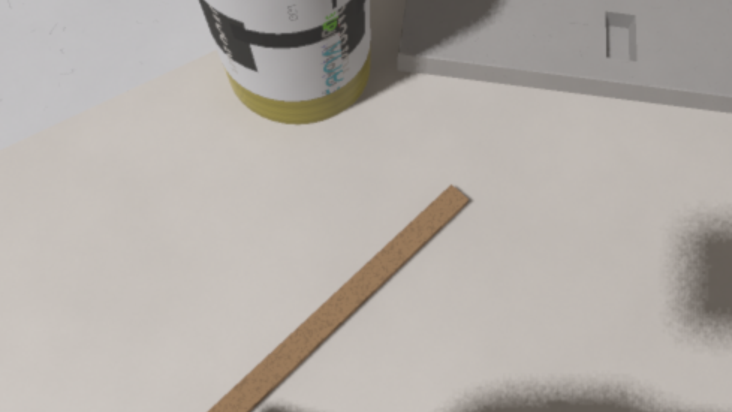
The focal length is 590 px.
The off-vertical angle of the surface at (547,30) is 90 deg.
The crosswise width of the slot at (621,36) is 0.012 metres.
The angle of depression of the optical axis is 64 deg.
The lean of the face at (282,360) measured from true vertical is 90 deg.
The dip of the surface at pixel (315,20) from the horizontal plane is 90 deg.
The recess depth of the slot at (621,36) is 0.007 metres.
